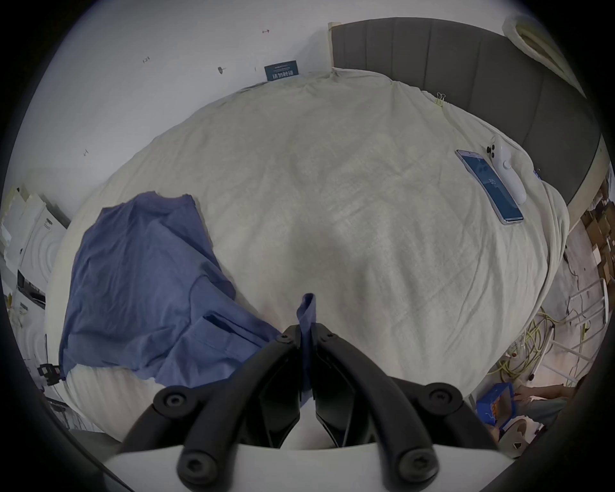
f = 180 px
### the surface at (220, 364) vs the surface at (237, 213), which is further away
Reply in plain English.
The surface at (237, 213).

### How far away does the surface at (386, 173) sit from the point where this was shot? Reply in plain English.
Estimated at 207 mm.

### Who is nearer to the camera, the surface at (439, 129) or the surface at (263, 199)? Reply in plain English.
The surface at (263, 199) is closest.

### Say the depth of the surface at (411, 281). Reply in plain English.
I'd say 144 mm.

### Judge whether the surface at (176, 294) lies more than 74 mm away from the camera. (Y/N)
Y.

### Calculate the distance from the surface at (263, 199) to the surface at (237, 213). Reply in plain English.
36 mm or so.

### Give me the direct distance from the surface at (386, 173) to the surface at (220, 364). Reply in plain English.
It's about 278 mm.

